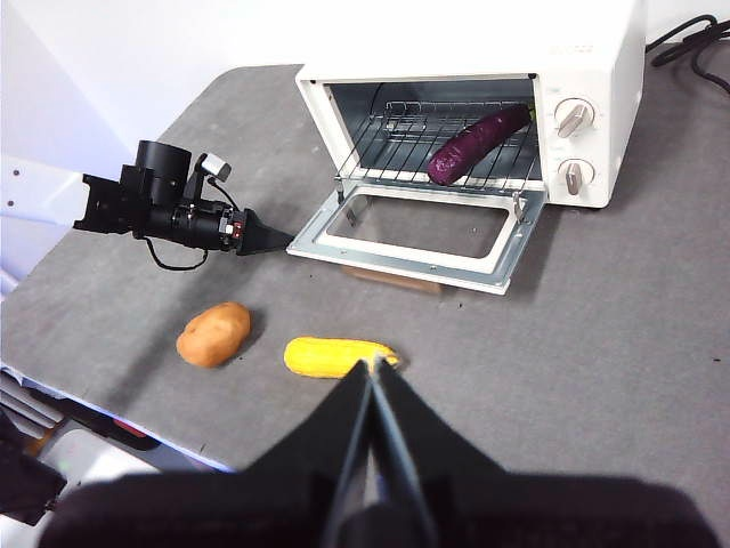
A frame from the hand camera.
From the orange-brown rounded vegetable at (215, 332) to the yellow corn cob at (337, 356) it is 16 centimetres.
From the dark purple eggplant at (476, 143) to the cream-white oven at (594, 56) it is 15 centimetres.
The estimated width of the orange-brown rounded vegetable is 9 centimetres.
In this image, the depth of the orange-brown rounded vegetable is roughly 61 centimetres.
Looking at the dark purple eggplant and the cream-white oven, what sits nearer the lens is the cream-white oven.
